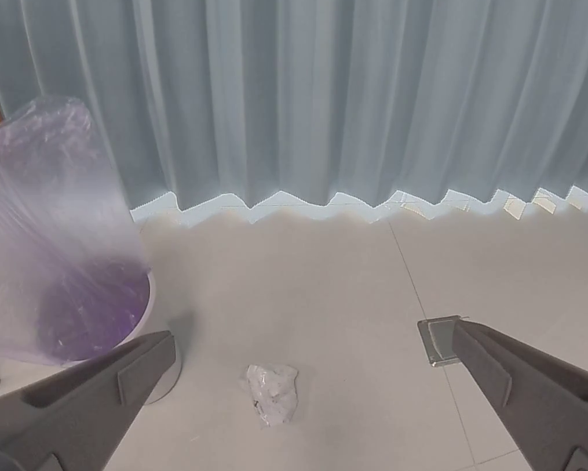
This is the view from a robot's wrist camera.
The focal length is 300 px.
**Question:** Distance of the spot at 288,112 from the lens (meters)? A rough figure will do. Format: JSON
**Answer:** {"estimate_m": 0.79}

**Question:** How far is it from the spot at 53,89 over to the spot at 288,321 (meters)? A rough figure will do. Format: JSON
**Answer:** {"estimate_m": 0.90}

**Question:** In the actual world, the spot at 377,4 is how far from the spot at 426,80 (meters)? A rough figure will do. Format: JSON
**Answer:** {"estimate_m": 0.24}

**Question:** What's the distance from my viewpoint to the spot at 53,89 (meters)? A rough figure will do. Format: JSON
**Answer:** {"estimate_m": 0.66}

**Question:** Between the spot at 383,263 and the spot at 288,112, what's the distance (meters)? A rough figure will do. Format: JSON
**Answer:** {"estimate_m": 0.49}

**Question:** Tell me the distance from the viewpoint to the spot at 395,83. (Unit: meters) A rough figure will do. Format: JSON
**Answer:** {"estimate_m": 0.65}

